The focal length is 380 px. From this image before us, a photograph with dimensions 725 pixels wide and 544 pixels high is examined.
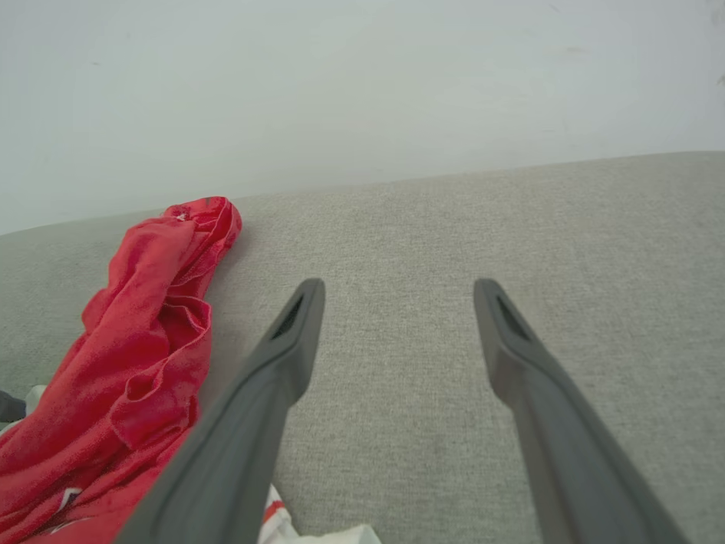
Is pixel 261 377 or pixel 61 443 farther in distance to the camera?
pixel 61 443

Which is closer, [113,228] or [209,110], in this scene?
[113,228]

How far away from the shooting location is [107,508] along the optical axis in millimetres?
172

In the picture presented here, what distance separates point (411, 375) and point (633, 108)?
1.671 feet

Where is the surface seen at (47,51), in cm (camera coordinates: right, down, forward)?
(-46.5, -32.4, 55.6)

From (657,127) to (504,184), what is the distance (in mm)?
314

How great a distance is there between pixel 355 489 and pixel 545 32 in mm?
525

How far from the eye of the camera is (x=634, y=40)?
1.367 feet

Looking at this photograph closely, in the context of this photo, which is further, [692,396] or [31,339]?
[31,339]

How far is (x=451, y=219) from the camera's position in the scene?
0.315 m

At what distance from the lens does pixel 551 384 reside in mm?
71

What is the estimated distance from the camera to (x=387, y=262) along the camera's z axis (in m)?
0.285

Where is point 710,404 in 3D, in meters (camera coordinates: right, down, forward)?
(0.165, 0.063, 0.159)

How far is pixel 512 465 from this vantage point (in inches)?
6.33

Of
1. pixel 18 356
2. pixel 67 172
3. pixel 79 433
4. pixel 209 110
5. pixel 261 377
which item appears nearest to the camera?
pixel 261 377

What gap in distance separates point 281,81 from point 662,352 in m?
0.536

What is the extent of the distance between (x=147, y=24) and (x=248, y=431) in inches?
24.85

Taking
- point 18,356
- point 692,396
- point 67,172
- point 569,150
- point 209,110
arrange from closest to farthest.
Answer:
point 692,396 < point 18,356 < point 569,150 < point 209,110 < point 67,172

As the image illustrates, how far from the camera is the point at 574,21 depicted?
418mm

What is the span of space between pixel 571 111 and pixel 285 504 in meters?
0.552

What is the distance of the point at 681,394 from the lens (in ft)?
0.543

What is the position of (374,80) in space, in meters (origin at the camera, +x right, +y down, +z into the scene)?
(0.017, -0.261, 0.504)

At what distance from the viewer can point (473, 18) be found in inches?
17.20
